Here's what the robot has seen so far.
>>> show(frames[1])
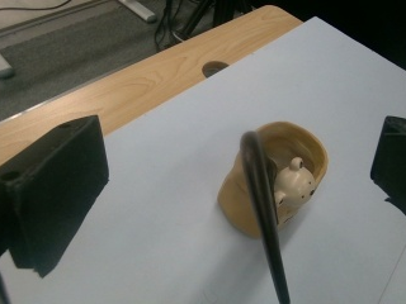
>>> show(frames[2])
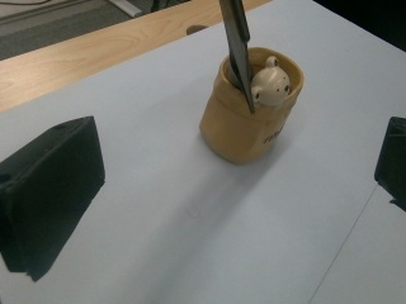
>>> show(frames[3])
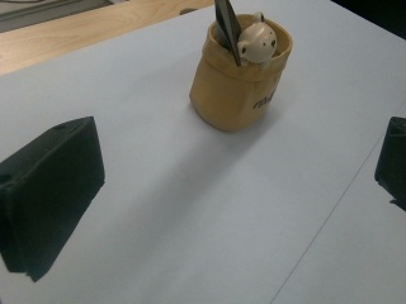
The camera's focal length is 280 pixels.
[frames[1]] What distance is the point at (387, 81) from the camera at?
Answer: About 0.411m.
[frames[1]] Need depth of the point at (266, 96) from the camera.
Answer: About 0.362m from the camera.
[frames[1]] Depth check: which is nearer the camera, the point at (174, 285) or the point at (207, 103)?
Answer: The point at (174, 285), it seems.
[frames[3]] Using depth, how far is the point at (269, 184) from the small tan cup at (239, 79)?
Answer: That's roughly 0.091m.
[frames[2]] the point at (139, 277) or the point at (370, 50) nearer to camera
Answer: The point at (139, 277) is nearer the lens.
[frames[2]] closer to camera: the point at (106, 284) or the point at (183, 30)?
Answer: the point at (106, 284)
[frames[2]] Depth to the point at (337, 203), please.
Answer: 0.251m from the camera.
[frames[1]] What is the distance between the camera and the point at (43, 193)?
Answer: 0.063m or so.
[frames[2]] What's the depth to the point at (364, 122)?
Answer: I'd say 0.325m.
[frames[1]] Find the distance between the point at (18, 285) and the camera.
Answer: It's roughly 0.217m from the lens.
